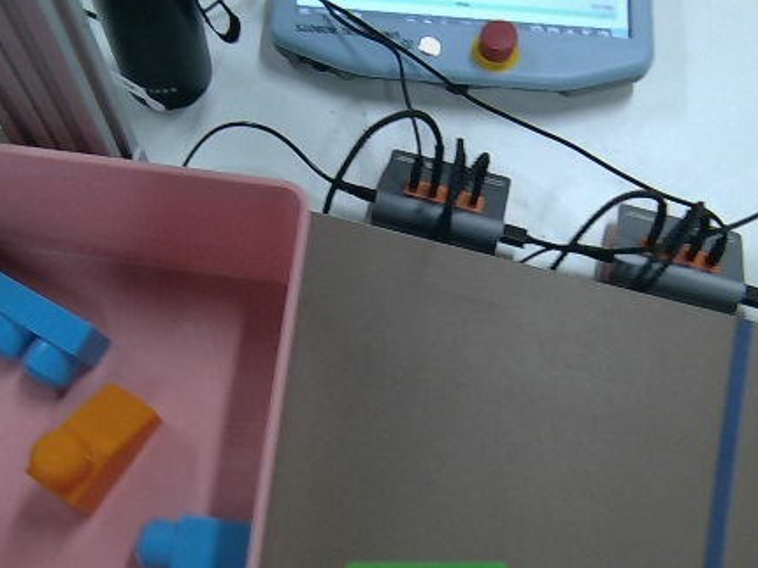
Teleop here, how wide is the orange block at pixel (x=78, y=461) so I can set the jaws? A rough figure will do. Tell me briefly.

Approximately 0.04 m.

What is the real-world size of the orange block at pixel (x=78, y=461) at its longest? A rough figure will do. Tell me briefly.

0.06 m end to end.

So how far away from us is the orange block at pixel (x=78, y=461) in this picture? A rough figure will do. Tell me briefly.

Looks like 0.40 m.

